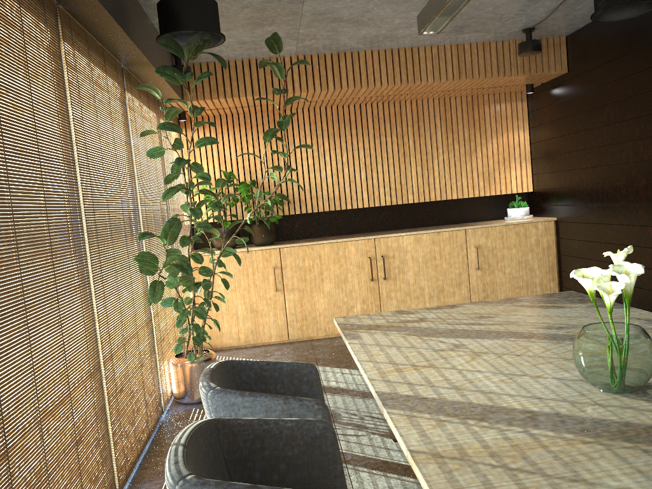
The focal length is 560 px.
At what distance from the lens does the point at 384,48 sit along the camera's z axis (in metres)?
6.62

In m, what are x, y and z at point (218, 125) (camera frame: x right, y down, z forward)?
(-1.46, -1.62, 7.65)

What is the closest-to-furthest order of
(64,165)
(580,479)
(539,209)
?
(580,479)
(64,165)
(539,209)

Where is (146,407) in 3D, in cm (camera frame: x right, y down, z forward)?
(-141, 128, 444)

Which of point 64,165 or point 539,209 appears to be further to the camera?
point 539,209

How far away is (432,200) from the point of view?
8.00m

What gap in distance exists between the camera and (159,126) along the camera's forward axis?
14.6 ft

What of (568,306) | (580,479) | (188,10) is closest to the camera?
(580,479)

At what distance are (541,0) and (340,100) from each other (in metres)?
2.73

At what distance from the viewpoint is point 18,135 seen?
8.70 ft

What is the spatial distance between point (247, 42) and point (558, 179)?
4.33 meters

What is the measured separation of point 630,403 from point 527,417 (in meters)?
0.39

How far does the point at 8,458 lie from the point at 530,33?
6.34 metres

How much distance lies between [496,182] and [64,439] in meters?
6.72

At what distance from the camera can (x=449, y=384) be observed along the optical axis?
2.43 metres

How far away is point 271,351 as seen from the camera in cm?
694

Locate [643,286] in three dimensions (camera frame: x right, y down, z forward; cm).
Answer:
(330, 44, 588)

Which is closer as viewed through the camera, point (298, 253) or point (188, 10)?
point (188, 10)

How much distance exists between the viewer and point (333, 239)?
293 inches

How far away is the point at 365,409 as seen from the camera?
4.74m

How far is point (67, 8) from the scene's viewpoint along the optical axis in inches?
134

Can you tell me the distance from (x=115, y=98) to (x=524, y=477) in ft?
13.3

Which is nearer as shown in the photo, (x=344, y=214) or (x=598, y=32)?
(x=598, y=32)
